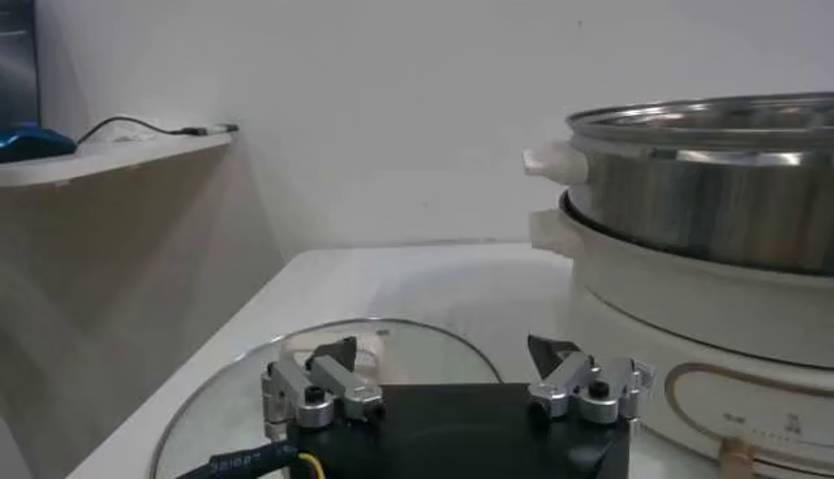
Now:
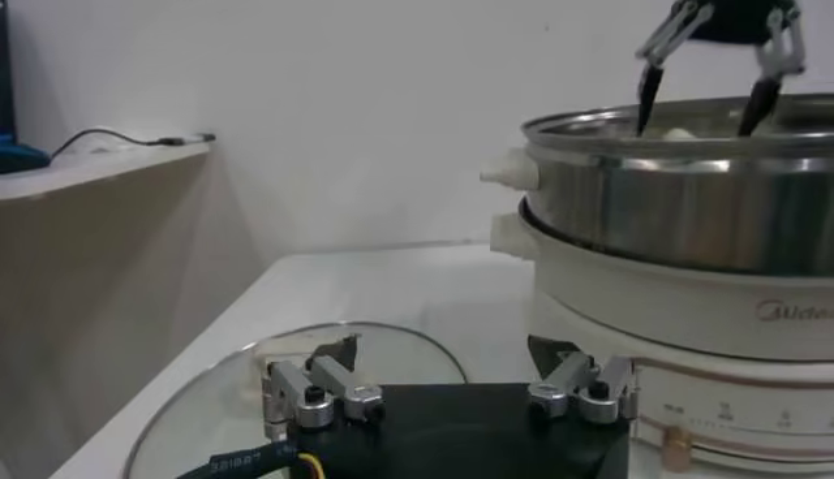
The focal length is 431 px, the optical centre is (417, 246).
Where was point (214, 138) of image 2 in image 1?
[237, 129]
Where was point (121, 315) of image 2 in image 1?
[140, 306]
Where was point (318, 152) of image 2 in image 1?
[341, 145]
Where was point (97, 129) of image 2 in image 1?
[121, 117]
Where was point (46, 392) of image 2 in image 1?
[64, 380]
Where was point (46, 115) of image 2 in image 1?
[70, 104]
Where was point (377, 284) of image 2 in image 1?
[400, 280]
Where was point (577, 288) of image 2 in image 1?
[626, 287]
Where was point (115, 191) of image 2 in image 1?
[136, 182]
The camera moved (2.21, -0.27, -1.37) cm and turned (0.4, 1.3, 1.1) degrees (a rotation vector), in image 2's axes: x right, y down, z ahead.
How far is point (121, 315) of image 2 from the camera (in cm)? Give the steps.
Match in image 1: (140, 306)
Lens distortion: small
Without the rotation = (140, 306) rotated by (-0.4, -1.3, -1.1) degrees = (127, 315)
Shift in x = 127 − 121 = 6 px, too small to triangulate
Depth by eye ≈ 89.7 cm
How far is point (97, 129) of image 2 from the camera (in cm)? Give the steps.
Match in image 1: (121, 117)
Lens distortion: small
Without the rotation = (121, 117) rotated by (-0.4, -1.3, -1.1) degrees = (105, 124)
Shift in x = 105 − 97 = 8 px, too small to triangulate
Depth by eye ≈ 75.4 cm
